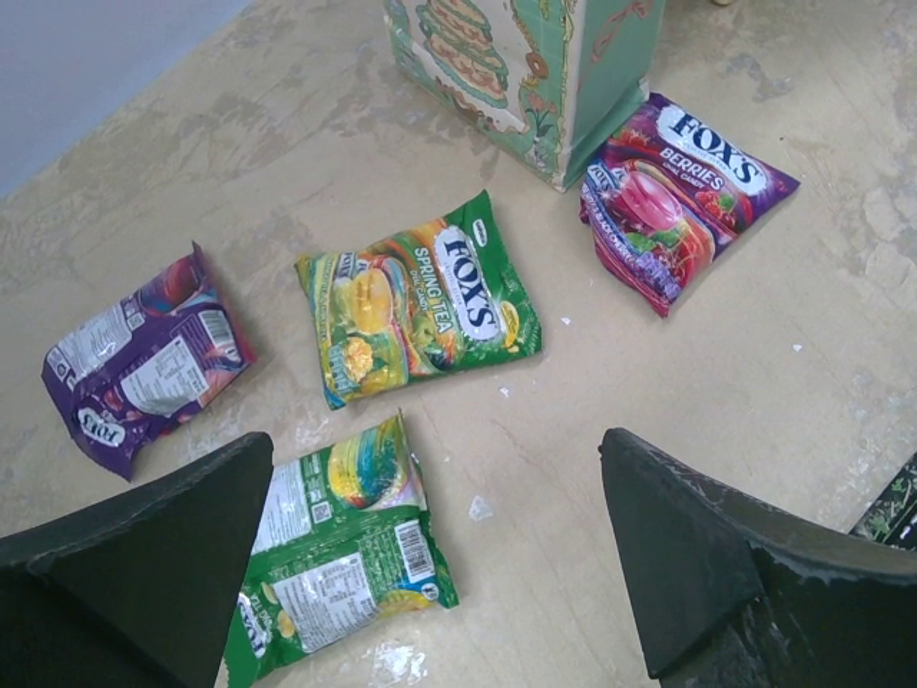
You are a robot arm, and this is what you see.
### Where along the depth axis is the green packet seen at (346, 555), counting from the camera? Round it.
Approx. 35 cm

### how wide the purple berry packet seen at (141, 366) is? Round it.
Approx. 15 cm

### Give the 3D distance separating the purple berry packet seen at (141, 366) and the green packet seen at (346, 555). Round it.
Approx. 22 cm

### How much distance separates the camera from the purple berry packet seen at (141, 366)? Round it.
Approx. 42 cm

